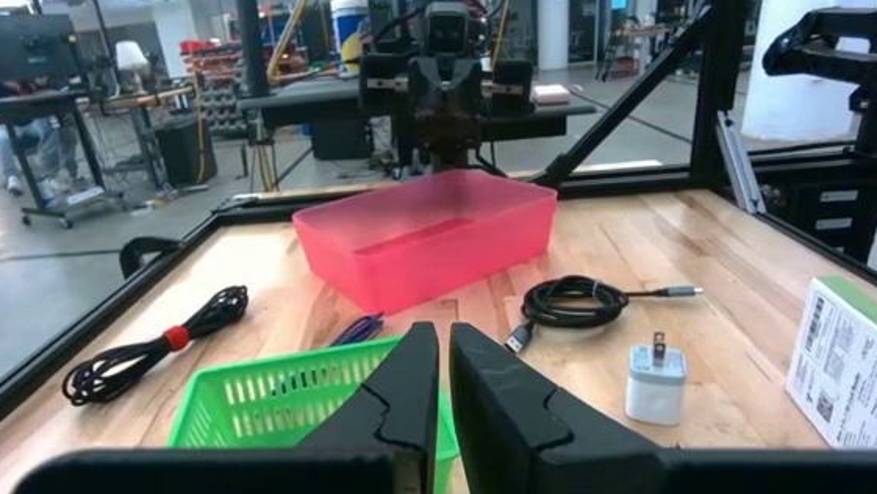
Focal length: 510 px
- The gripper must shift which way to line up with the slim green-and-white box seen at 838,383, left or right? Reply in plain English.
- I'm going with right.
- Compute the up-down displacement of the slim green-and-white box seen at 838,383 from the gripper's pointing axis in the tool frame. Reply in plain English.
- That's 10.8 centimetres down, gripper frame.
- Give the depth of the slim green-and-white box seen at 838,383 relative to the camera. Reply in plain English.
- Around 28.2 centimetres.
